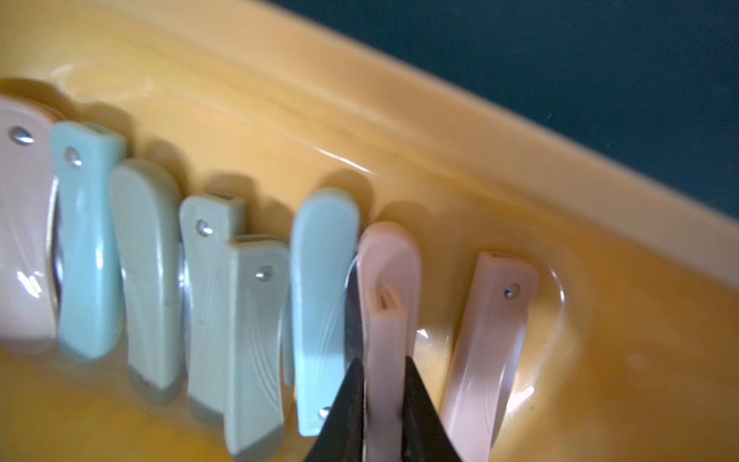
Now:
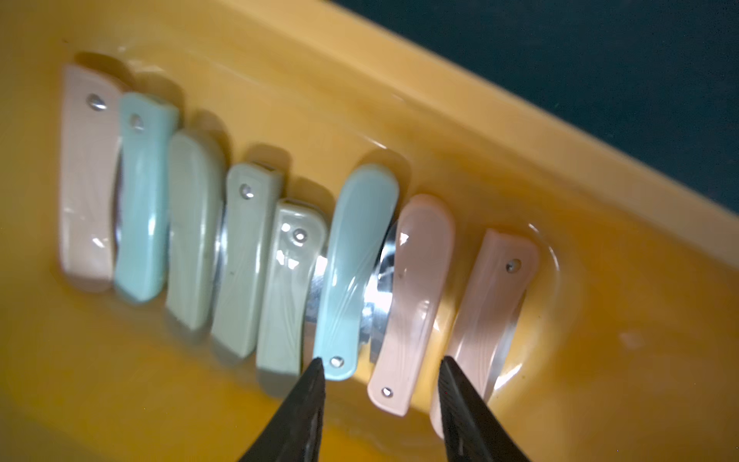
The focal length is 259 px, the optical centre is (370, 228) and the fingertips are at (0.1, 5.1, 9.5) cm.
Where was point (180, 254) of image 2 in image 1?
[136, 303]
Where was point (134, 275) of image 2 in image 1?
[82, 331]
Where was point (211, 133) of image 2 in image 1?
[163, 163]
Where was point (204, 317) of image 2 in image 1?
[174, 373]
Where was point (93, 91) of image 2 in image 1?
[17, 123]
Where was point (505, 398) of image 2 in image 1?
[513, 430]
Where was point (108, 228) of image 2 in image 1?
[46, 279]
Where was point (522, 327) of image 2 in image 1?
[527, 354]
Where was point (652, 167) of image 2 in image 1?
[652, 174]
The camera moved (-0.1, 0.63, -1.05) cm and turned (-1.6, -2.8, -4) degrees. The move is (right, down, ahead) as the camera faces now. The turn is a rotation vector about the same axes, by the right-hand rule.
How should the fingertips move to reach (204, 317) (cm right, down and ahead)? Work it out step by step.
In image 1: (174, 373)
Lens distortion: small, but non-square pixels can throw off triangulation
Estimated depth ≈ 12.4 cm
Right of the camera ≈ -8.0 cm
Down from the camera ≈ 4.0 cm
Offset = (right, down, depth) − fingertips = (-8.0, 4.0, 12.4) − (0.1, 5.1, 9.5) = (-8.1, -1.1, 2.9) cm
Would closing now pinch that exact spot? no
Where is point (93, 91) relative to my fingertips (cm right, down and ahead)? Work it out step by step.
In image 1: (17, 123)
Lens distortion: small
Corrected for the turn = (17, 123) rotated by (1.6, 2.8, 4) degrees = (55, 98)
Disparity in x = 55 − 93 = -38 px
Pixels from centre = 55 − 370 = -315 px
Depth = (focal length × move right − pixels from centre × move ahead) ÷ disparity = (259 × (-0.1) − (-315) × (-1.05)) ÷ (-38) = (-25.9 − 330.75) ÷ (-38) = -356.65 ÷ (-38) = 9.4 cm
Right of the camera ≈ -10.1 cm
Down from the camera ≈ -4.6 cm
Offset = (right, down, depth) − fingertips = (-10.1, -4.6, 9.4) − (0.1, 5.1, 9.5) = (-10.2, -9.7, -0.1) cm
Would closing now pinch that exact spot? no
